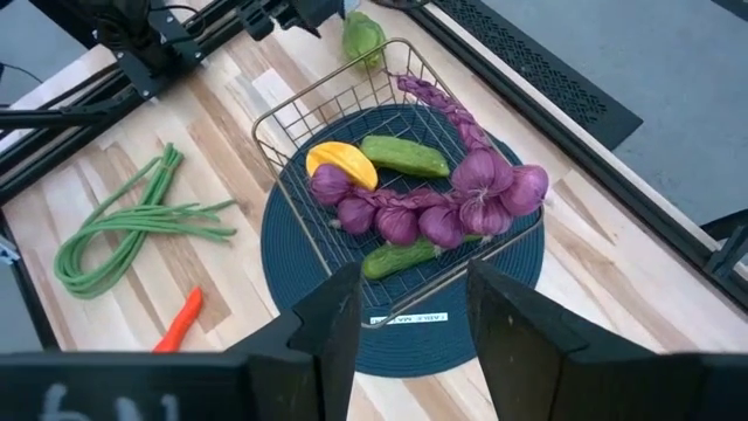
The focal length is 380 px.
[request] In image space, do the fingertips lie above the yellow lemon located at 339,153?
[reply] no
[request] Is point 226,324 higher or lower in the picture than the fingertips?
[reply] lower
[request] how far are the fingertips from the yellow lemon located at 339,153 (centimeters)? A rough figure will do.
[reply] 41 centimeters
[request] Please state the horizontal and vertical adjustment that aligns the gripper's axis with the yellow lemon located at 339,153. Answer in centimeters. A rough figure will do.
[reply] left 6 centimeters / down 5 centimeters
